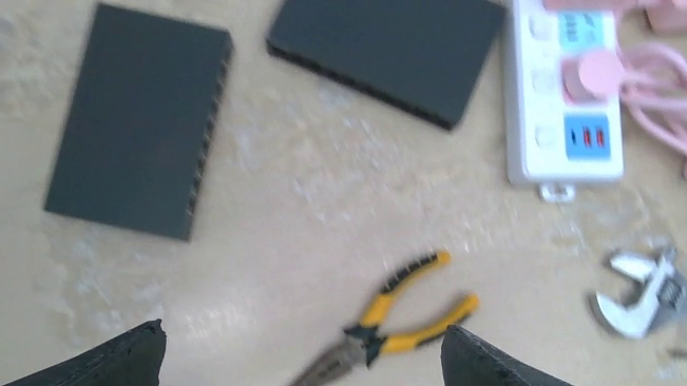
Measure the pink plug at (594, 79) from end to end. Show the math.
Actual size ≈ 3.7 cm
Opposite edges: (592, 50), (596, 102)
Apparent size = sqrt((596 - 592)^2 + (102 - 50)^2) = 52 px
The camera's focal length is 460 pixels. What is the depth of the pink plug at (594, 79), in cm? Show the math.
Distance from the camera = focal length * actual size / apparent size = 460 * 3.7 / 52 = 32.7 cm
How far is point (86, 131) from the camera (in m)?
0.321
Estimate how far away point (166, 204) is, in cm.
32.1
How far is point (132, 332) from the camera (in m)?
0.125
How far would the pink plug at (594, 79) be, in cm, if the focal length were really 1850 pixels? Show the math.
Distance from the camera = focal length * actual size / apparent size = 1850 * 3.7 / 52 = 131.6 cm
